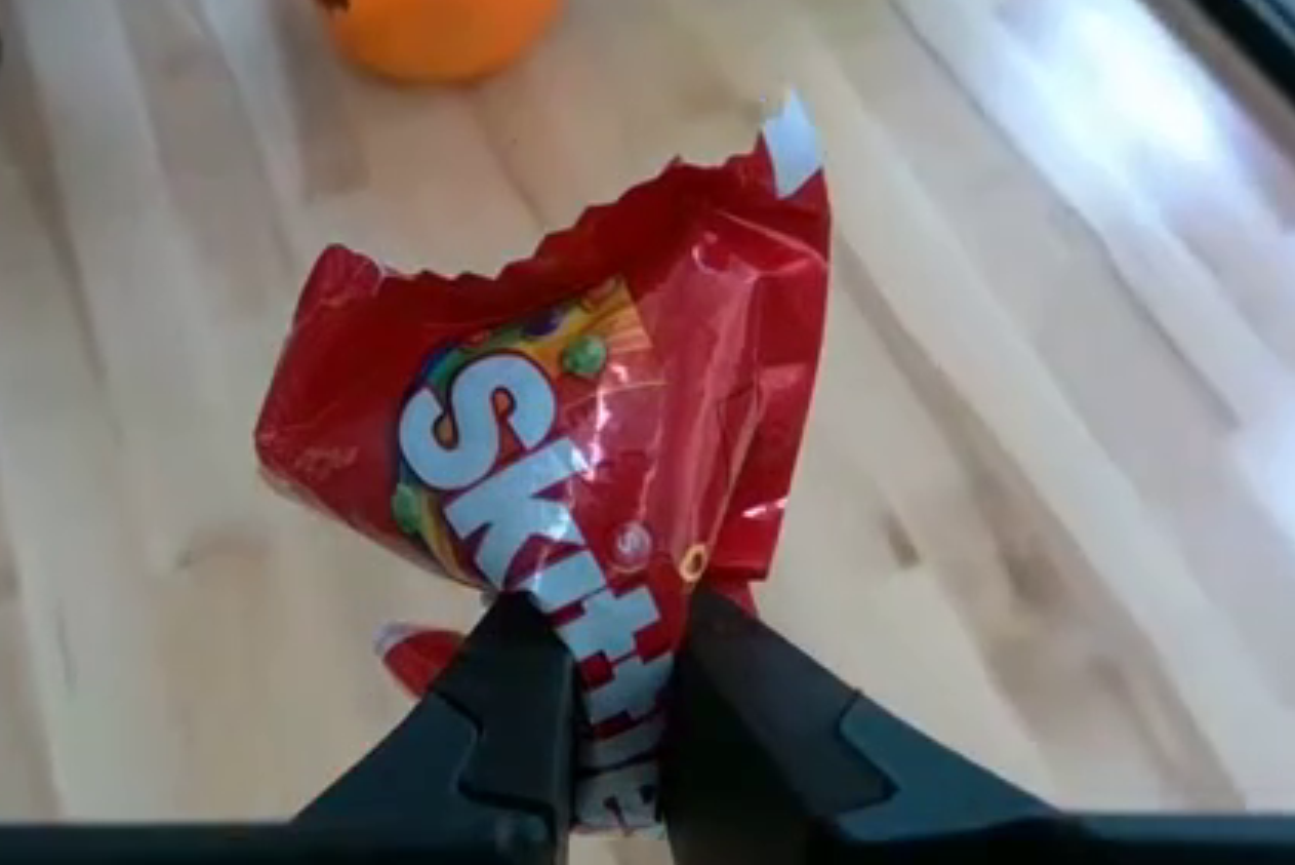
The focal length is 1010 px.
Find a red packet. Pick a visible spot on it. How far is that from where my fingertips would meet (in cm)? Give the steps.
Where the fingertips would meet: pixel (636, 626), depth ≈ 10.9 cm
Red packet: pixel (533, 417), depth ≈ 8.4 cm
Forward = object depth − fingertip depth = 8.4 − 10.9 = -2.5 cm
Right of the fingertips ≈ -1.1 cm
Down from the fingertips ≈ -2.2 cm
Total distance = √(forward² + right² + down²) = √((-2.5)² + (-1.1)² + (-2.2)²) = 3.5 cm
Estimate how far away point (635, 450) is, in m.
0.082
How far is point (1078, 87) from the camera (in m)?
0.462
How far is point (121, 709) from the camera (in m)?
0.341
